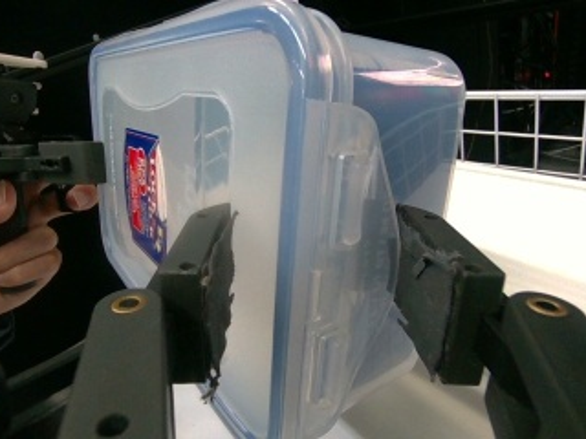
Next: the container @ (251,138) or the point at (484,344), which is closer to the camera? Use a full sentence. In this photo, of the container @ (251,138) and the point at (484,344), the one closer to the camera is the point at (484,344).
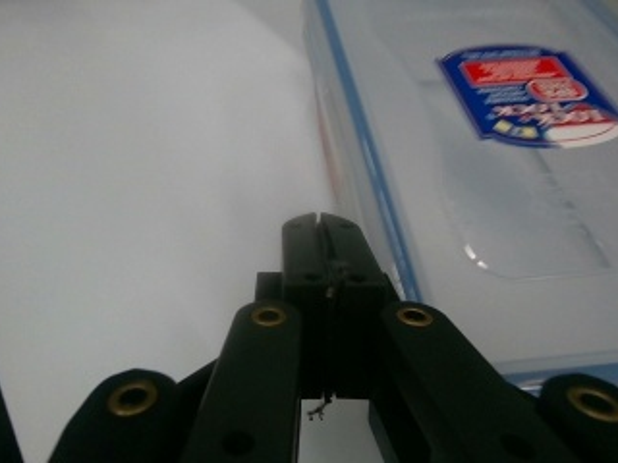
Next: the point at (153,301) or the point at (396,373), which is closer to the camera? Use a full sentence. In this photo, of the point at (153,301) and the point at (396,373), the one closer to the camera is the point at (396,373).
